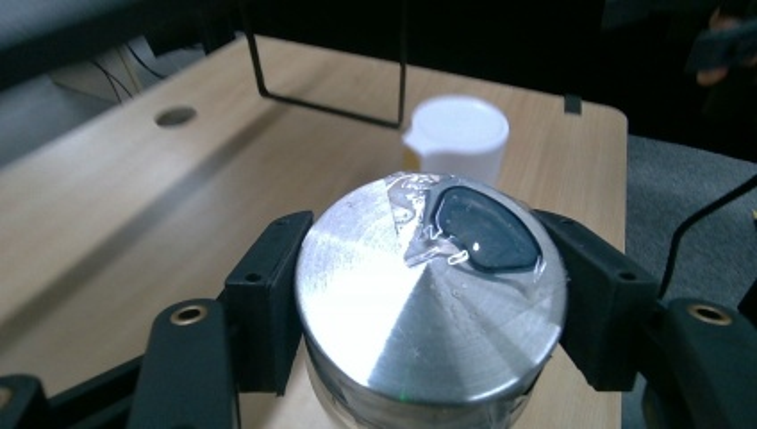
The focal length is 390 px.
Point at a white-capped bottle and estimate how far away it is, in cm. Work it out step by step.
Location: (456, 134)
Endpoints: (410, 126), (506, 145)
Apparent size = √((506 − 410)² + (145 − 126)²) = 98 px
Real size ≈ 9.0 cm
Distance = focal length × real size ÷ apparent size = 390 × 9.0 ÷ 98 = 35.8 cm
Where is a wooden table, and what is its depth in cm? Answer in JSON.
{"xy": [134, 197], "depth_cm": 51.4}
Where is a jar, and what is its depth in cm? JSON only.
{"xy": [431, 304], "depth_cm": 7.4}
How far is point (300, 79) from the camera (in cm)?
76.3
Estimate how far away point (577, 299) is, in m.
0.080
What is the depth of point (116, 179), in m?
0.541
